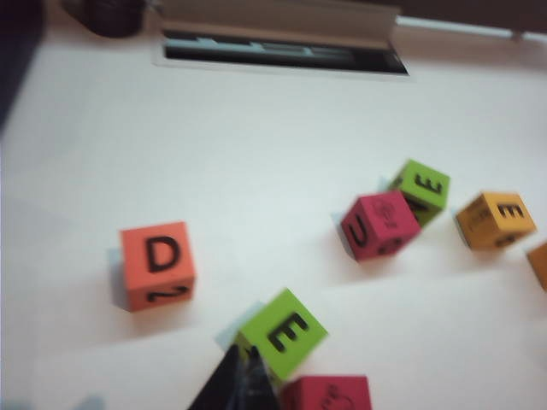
The spot at pixel x=481, y=283 appears at a camera distance of 0.422 m.
Comparing how far the spot at pixel x=198, y=38 and the orange cube at x=158, y=266 are from the camera, the nearer is the orange cube at x=158, y=266.
Measured from the camera, the lime cube at x=282, y=331 is 0.288 m away.
From the lens, the spot at pixel x=42, y=136 is about 0.396 m away.
The estimated depth of the spot at pixel x=533, y=349 from the camera is 0.389 m.
